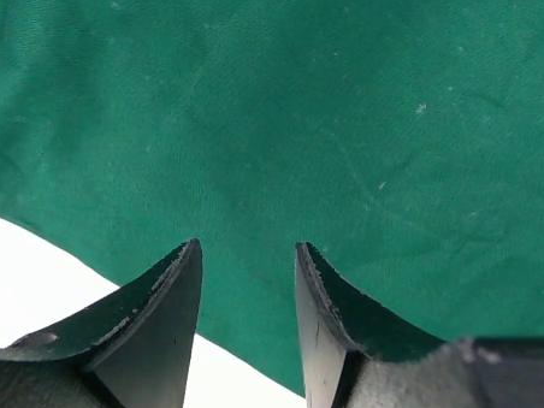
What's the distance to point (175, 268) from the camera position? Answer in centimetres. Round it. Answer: 11cm
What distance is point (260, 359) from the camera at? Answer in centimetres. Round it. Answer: 28cm
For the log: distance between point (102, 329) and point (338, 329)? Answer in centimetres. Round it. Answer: 4cm
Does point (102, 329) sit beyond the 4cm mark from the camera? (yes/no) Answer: yes
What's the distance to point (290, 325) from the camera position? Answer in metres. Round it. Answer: 0.27m
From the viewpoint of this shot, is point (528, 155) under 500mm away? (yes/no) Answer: yes
